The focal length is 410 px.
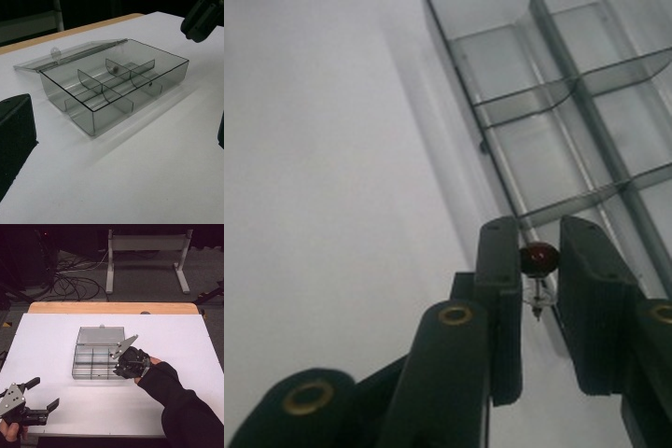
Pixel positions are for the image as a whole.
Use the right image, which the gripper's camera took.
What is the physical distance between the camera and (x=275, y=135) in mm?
221

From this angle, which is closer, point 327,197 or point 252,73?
point 327,197

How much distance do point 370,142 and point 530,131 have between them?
0.085 m

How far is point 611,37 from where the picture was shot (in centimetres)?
22.9

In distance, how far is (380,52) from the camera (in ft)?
0.768

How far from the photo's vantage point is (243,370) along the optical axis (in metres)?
0.187

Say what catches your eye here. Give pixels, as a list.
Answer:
- tiny red bead (540, 256)

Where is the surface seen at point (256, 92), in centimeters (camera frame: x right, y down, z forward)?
(-10.1, -7.0, 22.9)

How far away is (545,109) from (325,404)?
0.195 meters

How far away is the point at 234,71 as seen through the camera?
0.764ft

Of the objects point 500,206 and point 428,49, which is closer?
point 500,206

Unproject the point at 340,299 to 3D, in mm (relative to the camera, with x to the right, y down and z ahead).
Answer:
(-49, 35, 194)

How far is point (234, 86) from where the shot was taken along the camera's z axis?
0.755 ft

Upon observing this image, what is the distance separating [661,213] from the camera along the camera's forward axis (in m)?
0.197

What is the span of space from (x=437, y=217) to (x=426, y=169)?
2.7 cm

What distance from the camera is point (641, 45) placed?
22.5cm

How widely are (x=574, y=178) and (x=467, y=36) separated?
0.342 feet
